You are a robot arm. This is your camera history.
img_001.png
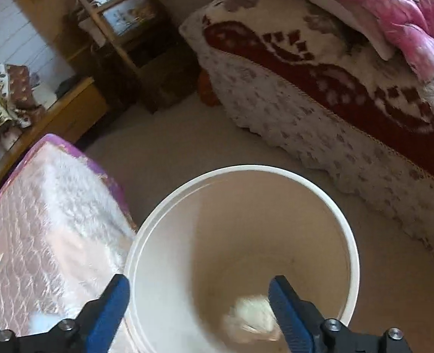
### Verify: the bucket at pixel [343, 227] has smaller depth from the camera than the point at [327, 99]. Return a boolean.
True

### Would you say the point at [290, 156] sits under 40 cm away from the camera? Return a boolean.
False

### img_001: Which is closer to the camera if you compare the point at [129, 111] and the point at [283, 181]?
point at [283, 181]

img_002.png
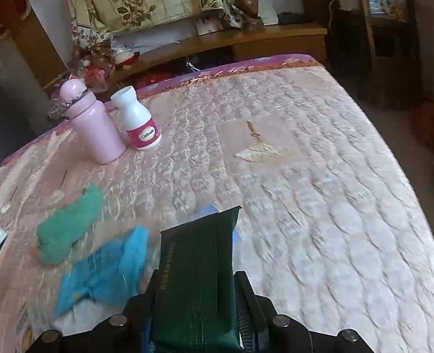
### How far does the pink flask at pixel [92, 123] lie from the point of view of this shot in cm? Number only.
34.2

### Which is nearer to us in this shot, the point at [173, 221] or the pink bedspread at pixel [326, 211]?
pink bedspread at pixel [326, 211]

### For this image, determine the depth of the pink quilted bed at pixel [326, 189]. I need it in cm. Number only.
23.7

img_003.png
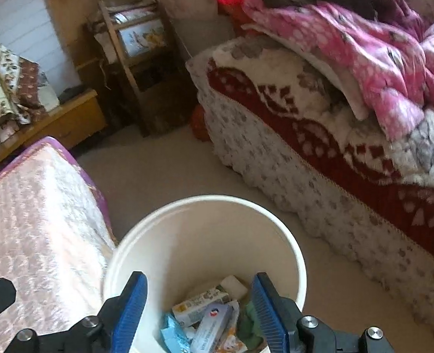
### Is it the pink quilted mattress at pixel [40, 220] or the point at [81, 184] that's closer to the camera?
pink quilted mattress at pixel [40, 220]

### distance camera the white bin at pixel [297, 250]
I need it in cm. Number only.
26.7

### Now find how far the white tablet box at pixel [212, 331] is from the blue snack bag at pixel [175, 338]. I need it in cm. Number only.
8.5

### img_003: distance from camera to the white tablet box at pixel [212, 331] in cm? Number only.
34.6

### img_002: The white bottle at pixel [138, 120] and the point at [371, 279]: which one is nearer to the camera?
point at [371, 279]

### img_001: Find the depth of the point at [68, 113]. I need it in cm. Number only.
113.3

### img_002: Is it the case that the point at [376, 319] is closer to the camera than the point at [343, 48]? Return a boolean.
True

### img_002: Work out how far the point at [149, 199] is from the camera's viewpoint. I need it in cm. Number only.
29.4

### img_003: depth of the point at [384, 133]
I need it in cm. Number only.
35.5

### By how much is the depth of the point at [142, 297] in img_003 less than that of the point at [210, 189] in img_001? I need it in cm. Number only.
21.7

